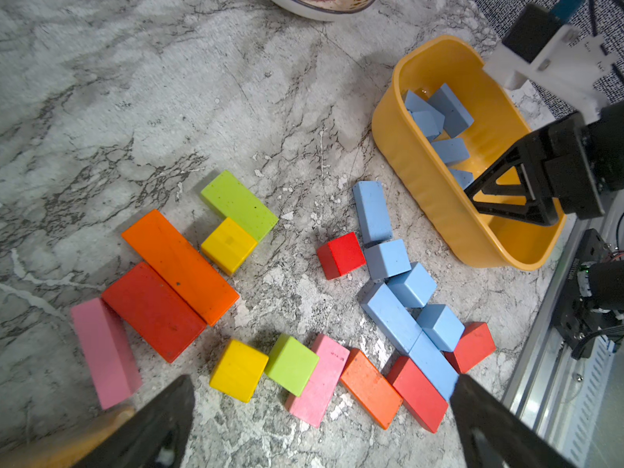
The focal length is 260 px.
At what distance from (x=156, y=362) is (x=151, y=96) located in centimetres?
19.8

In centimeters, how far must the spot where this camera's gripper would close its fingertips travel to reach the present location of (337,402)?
15.1

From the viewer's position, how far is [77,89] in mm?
207

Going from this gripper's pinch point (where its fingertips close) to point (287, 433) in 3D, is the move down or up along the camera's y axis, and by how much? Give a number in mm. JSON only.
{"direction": "down", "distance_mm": 93}

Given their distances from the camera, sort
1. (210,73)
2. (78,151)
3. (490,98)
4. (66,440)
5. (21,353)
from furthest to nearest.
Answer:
(490,98)
(210,73)
(78,151)
(21,353)
(66,440)

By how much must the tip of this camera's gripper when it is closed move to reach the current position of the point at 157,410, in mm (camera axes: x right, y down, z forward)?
(-47, -4, -19)

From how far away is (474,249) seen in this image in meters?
0.269

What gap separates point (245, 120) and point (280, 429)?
249 mm

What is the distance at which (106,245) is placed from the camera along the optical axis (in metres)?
0.190

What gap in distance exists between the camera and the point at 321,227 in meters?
0.252

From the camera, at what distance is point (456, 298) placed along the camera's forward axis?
0.290m

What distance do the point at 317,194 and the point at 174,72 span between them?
0.532 feet

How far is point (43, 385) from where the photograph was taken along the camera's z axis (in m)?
0.163

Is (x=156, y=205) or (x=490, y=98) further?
(x=490, y=98)

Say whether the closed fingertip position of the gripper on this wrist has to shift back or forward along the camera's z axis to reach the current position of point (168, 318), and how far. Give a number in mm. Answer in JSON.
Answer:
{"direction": "forward", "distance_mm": 74}

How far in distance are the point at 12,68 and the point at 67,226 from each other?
11.6 cm

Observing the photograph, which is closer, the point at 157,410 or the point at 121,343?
the point at 157,410

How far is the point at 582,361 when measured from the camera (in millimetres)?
338

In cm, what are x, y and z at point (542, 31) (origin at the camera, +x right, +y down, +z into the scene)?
(17.4, -14.4, 19.6)

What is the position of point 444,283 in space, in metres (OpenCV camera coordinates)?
(0.149, 0.052, 0.289)

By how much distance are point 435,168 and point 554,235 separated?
0.509 feet

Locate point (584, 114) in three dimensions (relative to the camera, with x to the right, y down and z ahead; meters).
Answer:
(0.199, -0.082, 0.187)

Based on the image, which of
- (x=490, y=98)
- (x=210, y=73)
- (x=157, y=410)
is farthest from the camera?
(x=490, y=98)

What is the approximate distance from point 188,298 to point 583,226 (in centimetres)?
56.7

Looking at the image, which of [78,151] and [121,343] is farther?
[78,151]

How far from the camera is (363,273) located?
0.257 m

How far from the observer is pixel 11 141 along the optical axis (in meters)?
0.185
